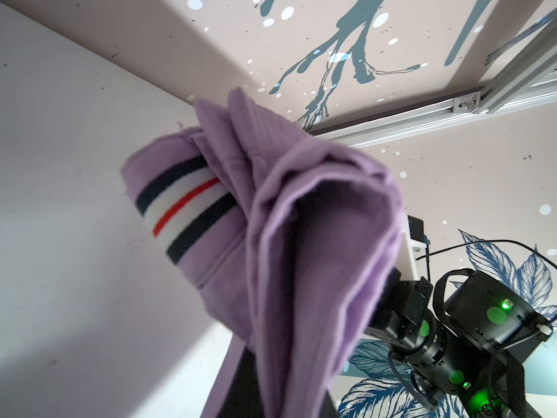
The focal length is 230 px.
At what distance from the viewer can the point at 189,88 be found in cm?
29.7

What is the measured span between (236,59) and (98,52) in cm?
13.7

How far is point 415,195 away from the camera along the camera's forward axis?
1.613ft

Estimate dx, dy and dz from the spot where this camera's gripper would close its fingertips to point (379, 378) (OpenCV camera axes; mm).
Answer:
(227, 306, 434)

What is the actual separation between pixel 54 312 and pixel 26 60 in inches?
6.27

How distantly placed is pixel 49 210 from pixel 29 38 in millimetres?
113

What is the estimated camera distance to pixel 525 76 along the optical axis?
0.987 feet

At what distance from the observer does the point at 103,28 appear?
0.196 metres

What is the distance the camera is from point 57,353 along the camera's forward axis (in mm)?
153

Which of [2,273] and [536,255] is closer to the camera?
[2,273]

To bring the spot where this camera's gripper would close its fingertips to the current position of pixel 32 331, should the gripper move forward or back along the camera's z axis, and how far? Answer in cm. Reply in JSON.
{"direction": "forward", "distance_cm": 4.7}

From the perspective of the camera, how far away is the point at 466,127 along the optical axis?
1.507 ft

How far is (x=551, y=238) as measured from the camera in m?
0.411

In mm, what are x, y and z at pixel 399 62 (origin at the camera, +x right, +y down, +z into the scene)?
(185, -209, 353)

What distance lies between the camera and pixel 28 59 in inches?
6.21

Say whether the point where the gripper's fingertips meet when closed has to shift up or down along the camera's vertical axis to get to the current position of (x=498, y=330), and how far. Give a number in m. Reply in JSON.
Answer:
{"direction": "down", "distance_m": 0.053}

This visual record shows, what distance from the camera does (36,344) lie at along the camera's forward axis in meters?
0.144

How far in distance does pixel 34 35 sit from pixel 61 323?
18.8 centimetres

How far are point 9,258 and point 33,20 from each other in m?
0.160

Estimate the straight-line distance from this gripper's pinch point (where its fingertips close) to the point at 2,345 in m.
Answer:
0.160

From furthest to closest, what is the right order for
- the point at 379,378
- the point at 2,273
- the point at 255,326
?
1. the point at 379,378
2. the point at 2,273
3. the point at 255,326

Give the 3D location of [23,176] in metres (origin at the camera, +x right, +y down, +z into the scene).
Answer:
(-0.162, -0.019, 0.148)

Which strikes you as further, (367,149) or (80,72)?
(367,149)

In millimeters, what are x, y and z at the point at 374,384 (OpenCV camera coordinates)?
(217, 370, 534)

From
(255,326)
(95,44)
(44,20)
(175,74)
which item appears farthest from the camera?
(175,74)

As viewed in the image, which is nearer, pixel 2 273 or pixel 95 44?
pixel 2 273

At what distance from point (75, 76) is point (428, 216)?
0.569 m
